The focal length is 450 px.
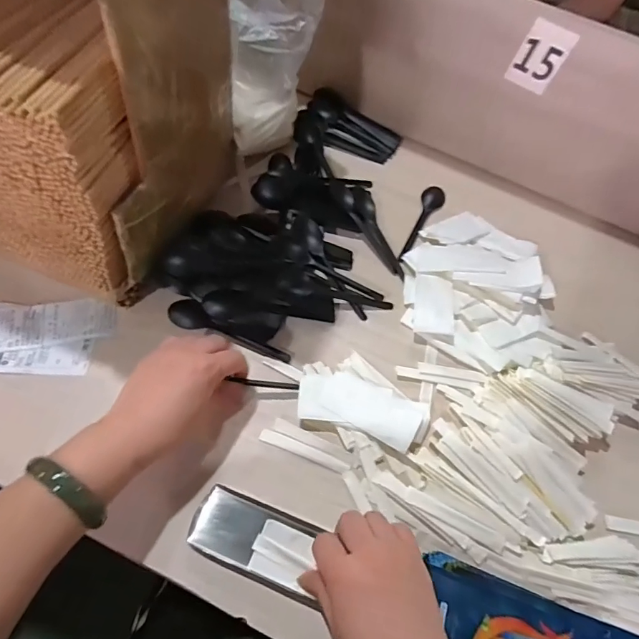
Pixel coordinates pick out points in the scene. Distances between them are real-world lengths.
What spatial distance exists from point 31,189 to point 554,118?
59.8 centimetres

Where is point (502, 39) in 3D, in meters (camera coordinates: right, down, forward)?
(0.220, -0.336, 0.535)

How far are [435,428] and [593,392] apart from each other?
17.6cm

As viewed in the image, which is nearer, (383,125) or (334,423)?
(334,423)

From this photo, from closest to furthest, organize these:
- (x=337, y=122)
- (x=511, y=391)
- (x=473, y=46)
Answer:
(x=511, y=391), (x=473, y=46), (x=337, y=122)

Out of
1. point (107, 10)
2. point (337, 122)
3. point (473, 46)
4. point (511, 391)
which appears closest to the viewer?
point (107, 10)

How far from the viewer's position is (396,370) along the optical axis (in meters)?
0.48

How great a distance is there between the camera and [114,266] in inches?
16.44

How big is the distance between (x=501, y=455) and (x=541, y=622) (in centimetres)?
13.6

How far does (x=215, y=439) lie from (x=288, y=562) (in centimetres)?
12.7

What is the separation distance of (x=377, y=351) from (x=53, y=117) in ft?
1.15

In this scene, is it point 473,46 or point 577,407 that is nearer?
point 577,407

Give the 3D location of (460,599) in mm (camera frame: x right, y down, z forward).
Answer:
(118, 235, 373)

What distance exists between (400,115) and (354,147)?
0.267 feet

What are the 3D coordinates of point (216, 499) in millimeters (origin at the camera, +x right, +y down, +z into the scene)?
(-93, 163, 405)

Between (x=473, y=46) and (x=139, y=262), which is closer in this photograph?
(x=139, y=262)

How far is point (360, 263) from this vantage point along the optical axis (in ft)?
1.78

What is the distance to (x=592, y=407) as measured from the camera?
0.45 meters

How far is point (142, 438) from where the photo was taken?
344mm

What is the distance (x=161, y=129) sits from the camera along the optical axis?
382mm

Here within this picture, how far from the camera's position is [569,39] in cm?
47.7

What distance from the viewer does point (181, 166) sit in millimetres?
439

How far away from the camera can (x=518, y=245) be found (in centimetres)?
56.7
